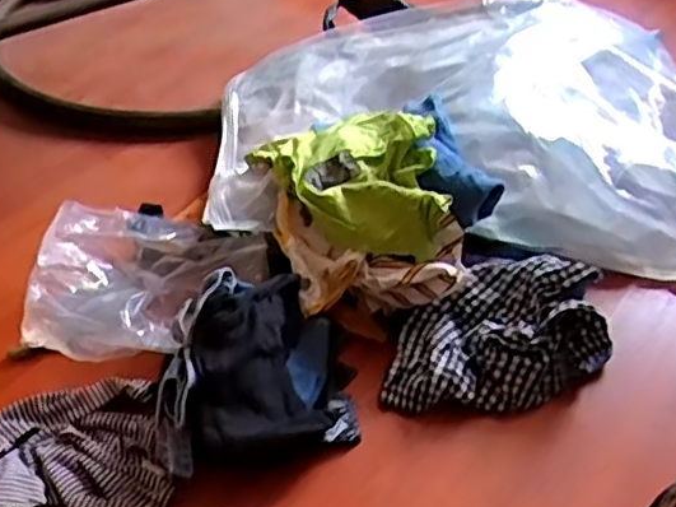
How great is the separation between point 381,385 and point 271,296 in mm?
195

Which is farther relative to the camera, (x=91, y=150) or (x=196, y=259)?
(x=91, y=150)

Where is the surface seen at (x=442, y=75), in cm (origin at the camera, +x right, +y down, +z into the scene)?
(20.0, -34.1, 145.5)

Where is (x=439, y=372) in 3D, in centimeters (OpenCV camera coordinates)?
(13.6, 16.0, 100.5)

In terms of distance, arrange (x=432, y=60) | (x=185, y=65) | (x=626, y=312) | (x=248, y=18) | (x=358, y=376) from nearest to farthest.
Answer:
1. (x=358, y=376)
2. (x=626, y=312)
3. (x=432, y=60)
4. (x=185, y=65)
5. (x=248, y=18)

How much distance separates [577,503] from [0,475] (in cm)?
68.7

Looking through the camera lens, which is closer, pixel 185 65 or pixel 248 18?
pixel 185 65

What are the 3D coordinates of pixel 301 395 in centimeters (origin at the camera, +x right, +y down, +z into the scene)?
(-4.9, 18.6, 97.9)

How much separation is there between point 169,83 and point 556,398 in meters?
1.082

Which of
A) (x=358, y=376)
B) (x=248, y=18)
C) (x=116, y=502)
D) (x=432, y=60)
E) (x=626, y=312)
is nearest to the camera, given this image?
(x=116, y=502)

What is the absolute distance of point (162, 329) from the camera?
39.76 inches

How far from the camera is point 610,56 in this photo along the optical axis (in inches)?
58.59

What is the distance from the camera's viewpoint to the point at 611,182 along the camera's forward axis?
1.252 metres

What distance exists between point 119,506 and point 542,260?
0.664 m

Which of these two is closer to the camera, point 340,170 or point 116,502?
point 116,502

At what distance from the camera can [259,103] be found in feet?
4.903

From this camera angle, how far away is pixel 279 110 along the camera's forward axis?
147.1 cm

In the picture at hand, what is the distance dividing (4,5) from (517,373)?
165.4 centimetres

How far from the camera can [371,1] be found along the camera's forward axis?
6.669 ft

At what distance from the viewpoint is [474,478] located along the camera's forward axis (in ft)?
2.997

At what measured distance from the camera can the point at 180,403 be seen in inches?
33.39

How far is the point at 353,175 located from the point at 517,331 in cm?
32.1

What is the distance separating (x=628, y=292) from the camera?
4.066 ft
